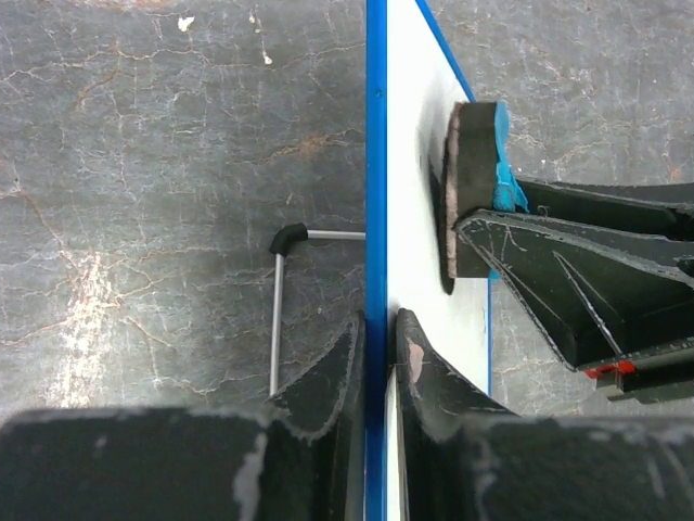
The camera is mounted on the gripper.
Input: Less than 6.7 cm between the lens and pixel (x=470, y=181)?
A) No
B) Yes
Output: A
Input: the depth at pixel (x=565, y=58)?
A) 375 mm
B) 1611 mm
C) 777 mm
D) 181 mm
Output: A
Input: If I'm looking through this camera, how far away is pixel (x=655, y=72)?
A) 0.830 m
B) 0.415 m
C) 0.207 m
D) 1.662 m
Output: B
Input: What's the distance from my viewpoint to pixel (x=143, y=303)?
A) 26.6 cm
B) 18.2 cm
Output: A
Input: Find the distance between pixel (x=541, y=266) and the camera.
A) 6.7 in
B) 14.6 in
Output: A
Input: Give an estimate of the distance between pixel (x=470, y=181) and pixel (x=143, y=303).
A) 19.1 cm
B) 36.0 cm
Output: A
